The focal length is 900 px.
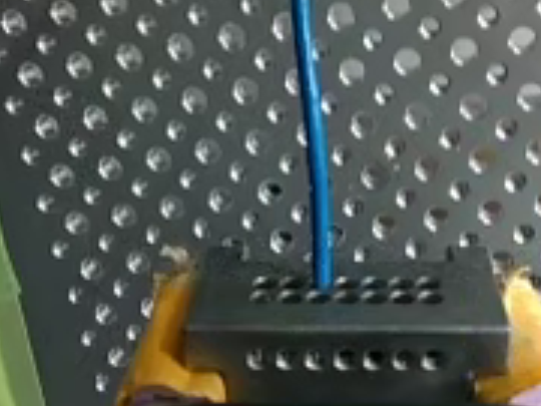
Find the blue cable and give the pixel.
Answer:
(314, 73)

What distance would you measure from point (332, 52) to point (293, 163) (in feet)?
0.148

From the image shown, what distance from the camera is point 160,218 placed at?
1.165 feet

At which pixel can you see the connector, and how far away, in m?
(347, 323), 0.114 m

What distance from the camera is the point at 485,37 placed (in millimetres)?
305

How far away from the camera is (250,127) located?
1.097 ft

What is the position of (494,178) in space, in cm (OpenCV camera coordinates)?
(8.1, -0.9, 32.1)

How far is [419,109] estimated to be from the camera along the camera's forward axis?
32.0 centimetres

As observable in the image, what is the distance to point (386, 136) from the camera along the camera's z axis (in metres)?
0.324

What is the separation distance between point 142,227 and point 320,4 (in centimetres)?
11.2

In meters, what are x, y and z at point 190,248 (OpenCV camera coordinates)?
(-0.031, 0.018, 0.357)

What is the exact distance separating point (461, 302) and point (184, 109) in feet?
0.764

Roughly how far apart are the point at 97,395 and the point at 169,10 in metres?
0.167

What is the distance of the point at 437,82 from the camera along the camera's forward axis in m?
0.317

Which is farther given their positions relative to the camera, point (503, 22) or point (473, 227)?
point (473, 227)

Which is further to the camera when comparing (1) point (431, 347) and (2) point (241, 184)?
(2) point (241, 184)

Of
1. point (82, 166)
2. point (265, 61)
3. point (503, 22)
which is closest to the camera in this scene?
point (503, 22)

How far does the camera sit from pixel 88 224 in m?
0.363

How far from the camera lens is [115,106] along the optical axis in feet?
1.126
